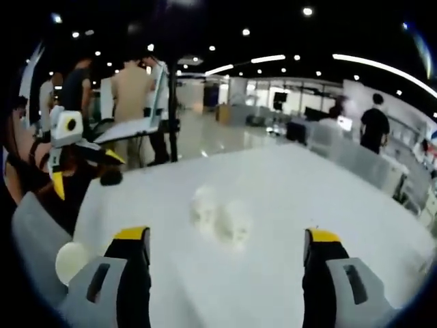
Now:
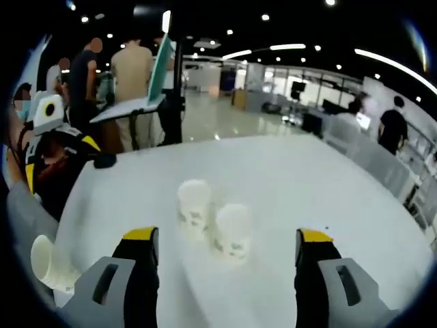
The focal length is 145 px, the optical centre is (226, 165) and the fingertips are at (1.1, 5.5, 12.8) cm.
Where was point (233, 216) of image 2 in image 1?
[233, 221]
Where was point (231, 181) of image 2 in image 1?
[228, 191]
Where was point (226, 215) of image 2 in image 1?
[227, 221]
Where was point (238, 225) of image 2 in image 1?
[238, 229]
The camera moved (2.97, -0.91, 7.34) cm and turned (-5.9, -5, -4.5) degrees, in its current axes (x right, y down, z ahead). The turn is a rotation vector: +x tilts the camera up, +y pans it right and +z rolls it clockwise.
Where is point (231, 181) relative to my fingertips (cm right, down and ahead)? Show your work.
In image 1: (228, 191)
Lens distortion: small
Corrected for the turn = (228, 191) rotated by (5.9, 5, 4.5) degrees = (239, 176)
Disparity in x = 239 - 231 = 8 px, too small to triangulate
Depth: about 36.4 cm
Right of the camera = (x - centre x) * depth / focal length = (231 - 226) * 36.4 / 145 = 1.3 cm
Down from the camera = (y - centre y) * depth / focal length = (181 - 165) * 36.4 / 145 = 4.0 cm
From the fingertips = (right, down, depth) - fingertips = (1.3, 4.0, 36.4) - (1.1, 5.5, 12.8) = (0.2, -1.5, 23.6) cm
Would the fingertips close on that exact spot? no
